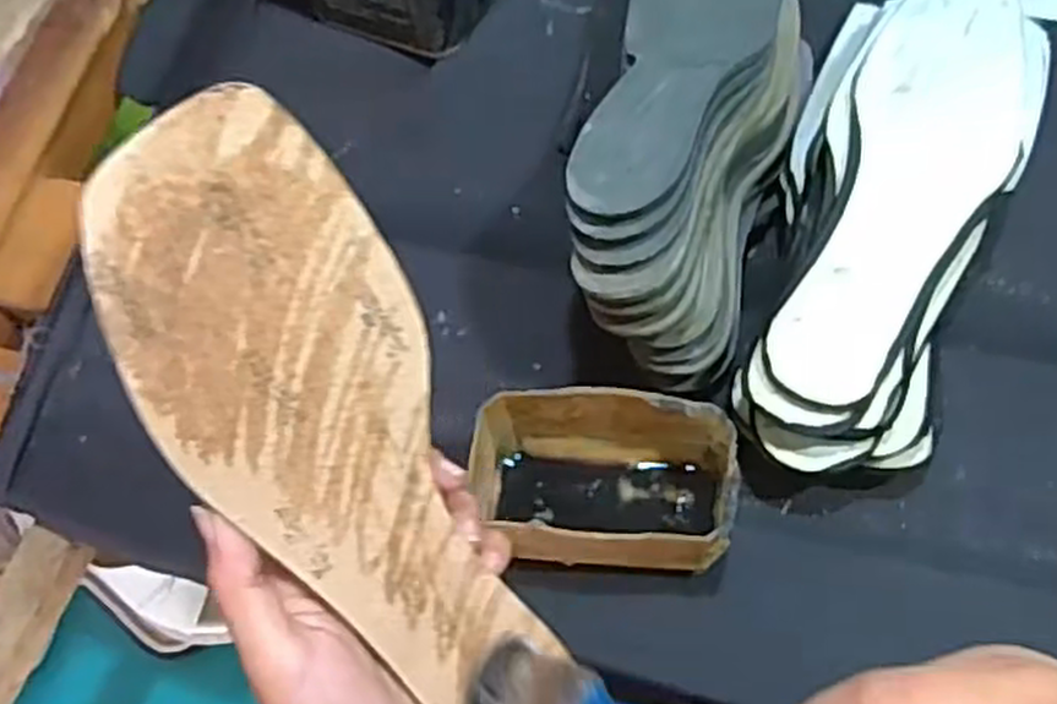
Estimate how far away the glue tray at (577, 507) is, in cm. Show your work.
Endpoints: (467, 468), (741, 485)
True span ≈ 13.7 cm
Apparent span = √((741 − 467)² + (485 − 468)²) = 275 px
Focal length ≈ 940 px
Depth = focal length × true span / apparent span = 940 × 13.7 / 275 = 46.8 cm
